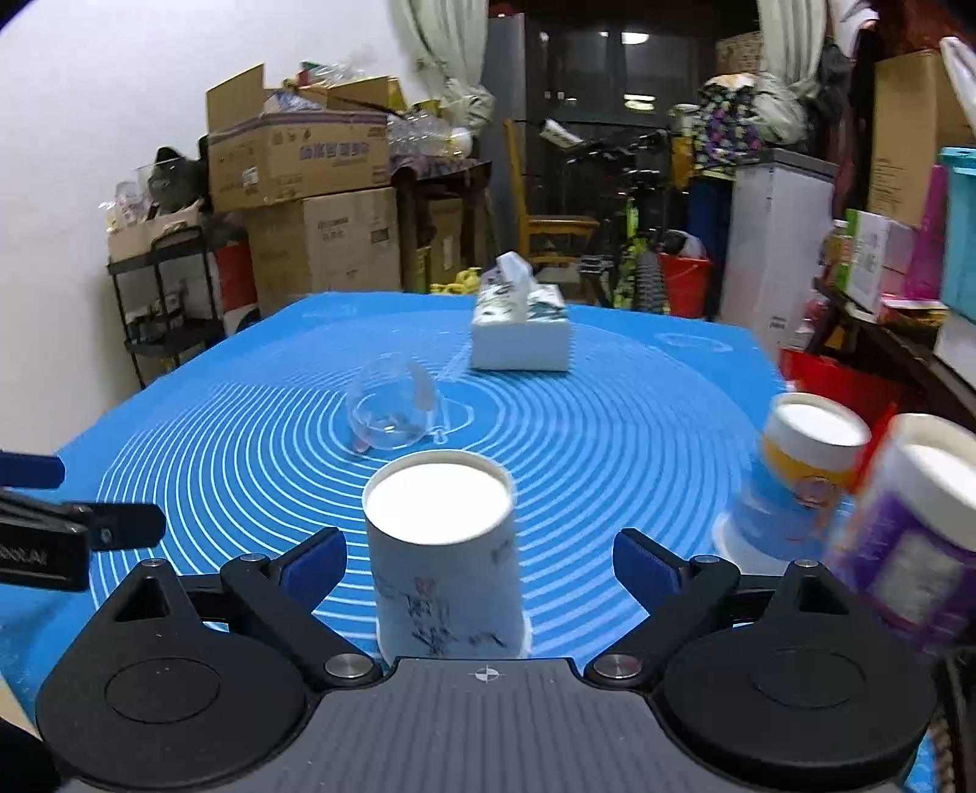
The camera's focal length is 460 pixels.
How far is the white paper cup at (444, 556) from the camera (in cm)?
15.4
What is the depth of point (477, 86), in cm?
161.5
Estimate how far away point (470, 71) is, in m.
1.568
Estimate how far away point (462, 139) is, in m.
1.555
